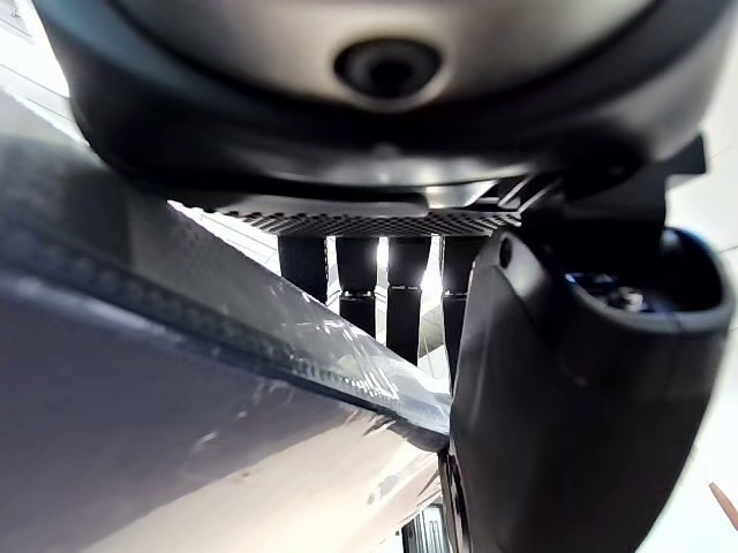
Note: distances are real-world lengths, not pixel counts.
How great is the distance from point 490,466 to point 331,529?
0.066 m

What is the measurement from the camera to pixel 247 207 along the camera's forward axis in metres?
0.064

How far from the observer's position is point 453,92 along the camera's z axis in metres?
0.043

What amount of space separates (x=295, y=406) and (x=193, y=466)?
18 millimetres

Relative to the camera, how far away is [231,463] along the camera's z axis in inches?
2.38

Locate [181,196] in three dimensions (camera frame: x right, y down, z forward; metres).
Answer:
(-0.033, -0.017, 0.057)

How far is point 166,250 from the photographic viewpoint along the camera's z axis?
0.047 meters

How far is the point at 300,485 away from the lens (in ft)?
0.256

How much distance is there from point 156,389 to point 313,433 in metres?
0.032

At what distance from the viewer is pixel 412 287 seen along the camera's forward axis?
138 mm

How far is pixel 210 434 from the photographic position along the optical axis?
0.054m

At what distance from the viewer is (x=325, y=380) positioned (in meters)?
0.063

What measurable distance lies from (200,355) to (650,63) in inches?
2.57

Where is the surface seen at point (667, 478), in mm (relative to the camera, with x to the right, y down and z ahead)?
(40, 25, 49)

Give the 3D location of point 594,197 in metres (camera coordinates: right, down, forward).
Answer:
(0.030, -0.014, 0.049)

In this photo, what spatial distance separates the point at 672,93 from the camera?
0.043 meters

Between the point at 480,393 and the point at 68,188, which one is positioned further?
the point at 480,393

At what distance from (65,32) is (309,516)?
102 millimetres

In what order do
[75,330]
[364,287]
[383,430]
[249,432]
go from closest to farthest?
[75,330]
[249,432]
[383,430]
[364,287]

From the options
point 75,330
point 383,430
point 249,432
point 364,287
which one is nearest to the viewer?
point 75,330

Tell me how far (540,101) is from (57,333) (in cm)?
6.0

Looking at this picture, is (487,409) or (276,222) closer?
(487,409)

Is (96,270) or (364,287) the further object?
(364,287)
